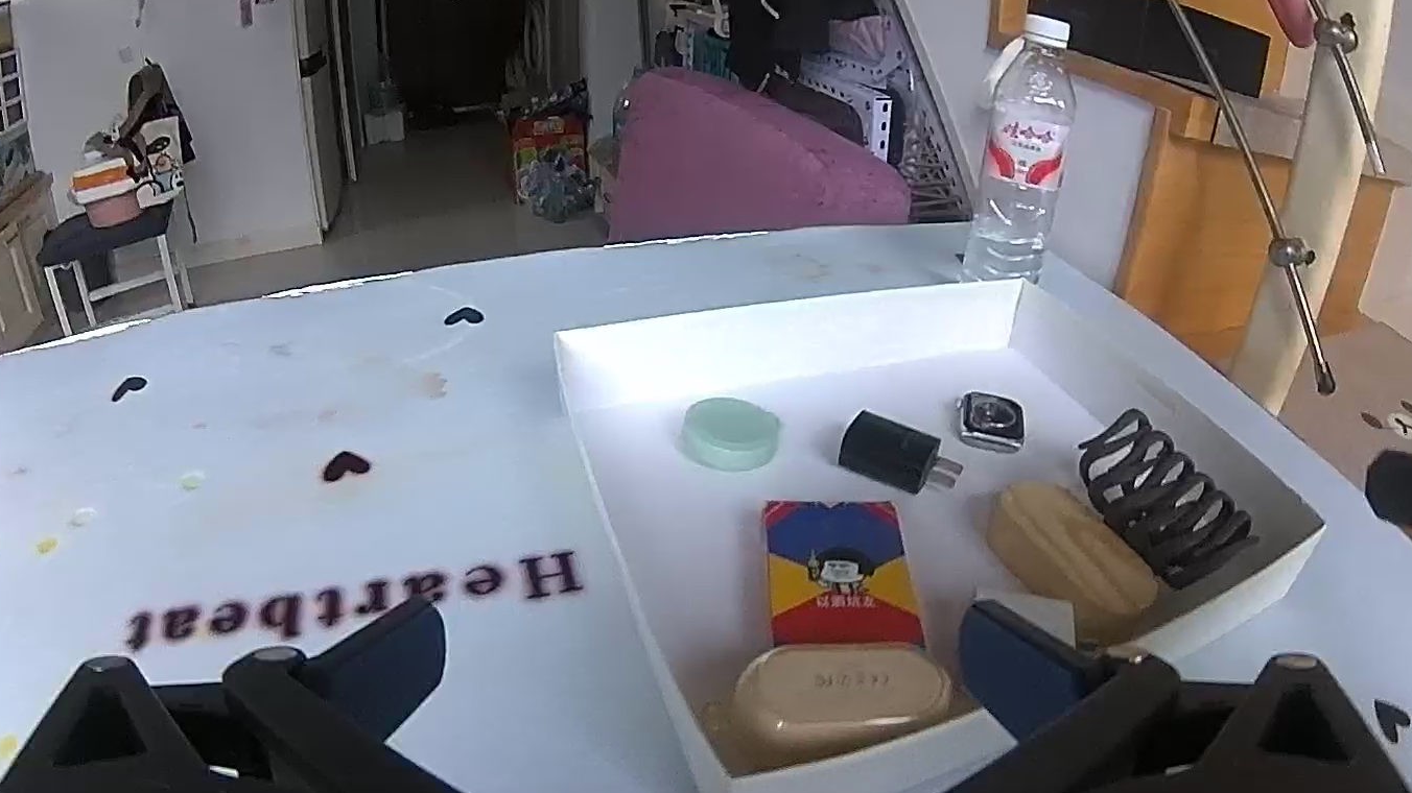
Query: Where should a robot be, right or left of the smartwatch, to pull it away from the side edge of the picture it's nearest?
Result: left
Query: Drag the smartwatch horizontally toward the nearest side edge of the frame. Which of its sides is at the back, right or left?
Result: left
